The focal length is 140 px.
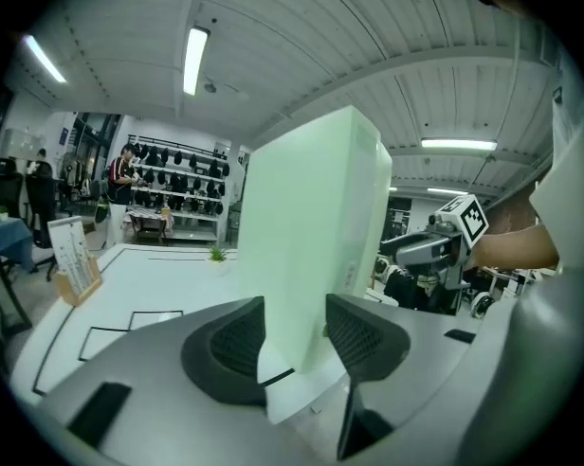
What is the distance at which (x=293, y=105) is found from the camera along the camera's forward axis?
6.428ft

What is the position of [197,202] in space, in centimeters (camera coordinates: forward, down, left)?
(253.8, -60.9, 190.1)

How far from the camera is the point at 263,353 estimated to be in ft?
0.612

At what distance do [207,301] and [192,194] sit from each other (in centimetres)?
298.6

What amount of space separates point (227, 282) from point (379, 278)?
301.8cm

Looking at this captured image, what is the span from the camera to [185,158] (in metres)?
2.221

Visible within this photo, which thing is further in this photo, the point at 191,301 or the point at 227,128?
the point at 227,128

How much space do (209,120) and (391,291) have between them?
15.849ft

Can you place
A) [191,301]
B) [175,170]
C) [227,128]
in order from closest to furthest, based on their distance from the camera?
[191,301] < [175,170] < [227,128]

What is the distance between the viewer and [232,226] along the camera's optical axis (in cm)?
340.8

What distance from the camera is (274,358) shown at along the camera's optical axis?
0.590 ft

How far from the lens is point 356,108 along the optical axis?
5.658ft

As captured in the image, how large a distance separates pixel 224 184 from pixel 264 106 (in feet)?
5.711

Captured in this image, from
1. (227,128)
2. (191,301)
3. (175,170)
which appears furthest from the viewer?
(227,128)

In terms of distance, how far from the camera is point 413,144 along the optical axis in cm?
205.8

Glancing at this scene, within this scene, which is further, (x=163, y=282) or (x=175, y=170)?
(x=175, y=170)

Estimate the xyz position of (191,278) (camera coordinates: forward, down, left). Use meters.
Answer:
(0.322, 0.122, 0.260)

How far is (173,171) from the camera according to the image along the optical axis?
81.97 inches

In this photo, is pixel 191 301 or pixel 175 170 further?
pixel 175 170

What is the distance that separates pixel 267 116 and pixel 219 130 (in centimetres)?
138.0

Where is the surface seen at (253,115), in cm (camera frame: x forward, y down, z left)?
(237.9, -244.0, 79.9)

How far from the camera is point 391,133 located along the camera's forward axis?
2028 mm

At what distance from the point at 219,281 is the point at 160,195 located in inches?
115.30
